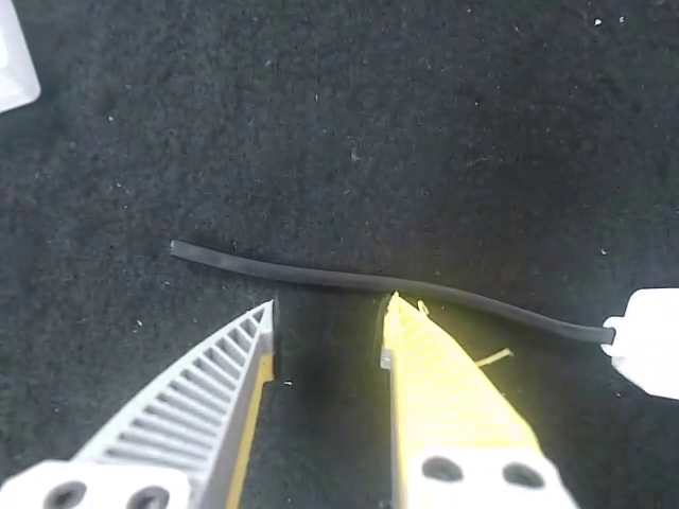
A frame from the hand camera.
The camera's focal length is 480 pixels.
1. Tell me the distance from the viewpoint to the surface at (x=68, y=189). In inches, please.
about 5.6 inches
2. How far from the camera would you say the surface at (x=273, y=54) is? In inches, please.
about 6.0 inches
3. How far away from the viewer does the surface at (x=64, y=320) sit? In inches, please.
about 5.4 inches
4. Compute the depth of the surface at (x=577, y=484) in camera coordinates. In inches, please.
about 5.6 inches
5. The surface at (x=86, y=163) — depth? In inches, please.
about 5.6 inches
